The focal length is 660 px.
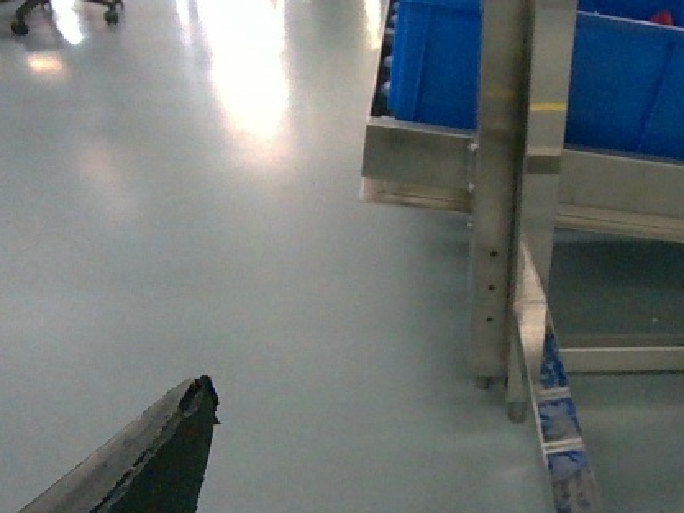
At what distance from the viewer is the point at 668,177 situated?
0.761 m

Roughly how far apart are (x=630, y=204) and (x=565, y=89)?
0.804 ft

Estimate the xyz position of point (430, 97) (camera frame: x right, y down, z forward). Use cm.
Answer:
(10.9, -19.5, 78.8)

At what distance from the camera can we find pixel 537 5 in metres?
0.581

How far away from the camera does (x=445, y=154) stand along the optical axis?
776mm

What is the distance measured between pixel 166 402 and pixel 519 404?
0.807 metres

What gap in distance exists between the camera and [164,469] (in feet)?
0.281

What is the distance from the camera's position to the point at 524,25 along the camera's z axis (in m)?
0.641

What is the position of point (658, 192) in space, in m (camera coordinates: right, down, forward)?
(0.394, -0.080, 0.774)

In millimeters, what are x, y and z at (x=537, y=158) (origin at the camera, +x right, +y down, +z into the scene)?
(201, -102, 654)

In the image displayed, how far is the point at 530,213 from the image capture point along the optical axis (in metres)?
0.690

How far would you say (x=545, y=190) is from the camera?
67.1 centimetres

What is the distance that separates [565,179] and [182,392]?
751 millimetres

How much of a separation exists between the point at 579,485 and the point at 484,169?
13.98 inches

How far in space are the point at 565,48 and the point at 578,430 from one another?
1.183ft

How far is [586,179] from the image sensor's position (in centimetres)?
77.4

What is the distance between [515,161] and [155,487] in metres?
0.680

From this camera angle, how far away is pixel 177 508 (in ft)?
0.299
